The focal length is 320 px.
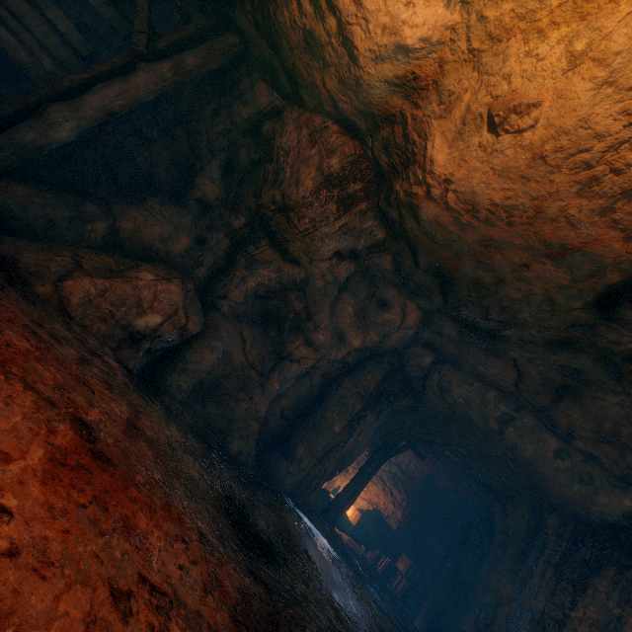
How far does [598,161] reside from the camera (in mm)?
2998

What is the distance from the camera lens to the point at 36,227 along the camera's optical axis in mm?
4160

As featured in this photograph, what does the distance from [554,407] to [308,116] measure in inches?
293

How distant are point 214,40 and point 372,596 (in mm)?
11072

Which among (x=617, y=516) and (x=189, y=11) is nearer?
(x=189, y=11)

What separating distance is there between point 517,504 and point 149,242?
1138 centimetres

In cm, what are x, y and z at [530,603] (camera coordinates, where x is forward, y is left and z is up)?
(682, -464, -621)

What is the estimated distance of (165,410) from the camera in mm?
3836

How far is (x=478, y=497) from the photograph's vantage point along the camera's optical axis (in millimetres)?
11766

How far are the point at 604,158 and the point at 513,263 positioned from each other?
1536 mm

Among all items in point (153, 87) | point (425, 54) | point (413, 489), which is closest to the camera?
point (425, 54)

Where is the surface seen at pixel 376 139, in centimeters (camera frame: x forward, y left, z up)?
(487, -94, 272)

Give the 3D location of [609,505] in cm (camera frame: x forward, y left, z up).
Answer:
(641, -596, -384)

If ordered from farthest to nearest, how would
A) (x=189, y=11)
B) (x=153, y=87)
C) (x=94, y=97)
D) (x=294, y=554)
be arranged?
1. (x=189, y=11)
2. (x=153, y=87)
3. (x=94, y=97)
4. (x=294, y=554)

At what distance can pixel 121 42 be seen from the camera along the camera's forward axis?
253 inches

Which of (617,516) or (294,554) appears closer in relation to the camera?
(294,554)

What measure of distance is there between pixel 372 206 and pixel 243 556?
207 inches

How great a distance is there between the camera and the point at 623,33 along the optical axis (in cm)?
257

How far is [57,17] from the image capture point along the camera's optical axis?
470 centimetres

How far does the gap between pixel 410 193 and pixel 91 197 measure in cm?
520

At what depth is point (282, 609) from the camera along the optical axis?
7.84 ft

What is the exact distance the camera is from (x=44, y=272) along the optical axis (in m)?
3.40

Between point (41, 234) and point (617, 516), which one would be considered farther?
point (617, 516)
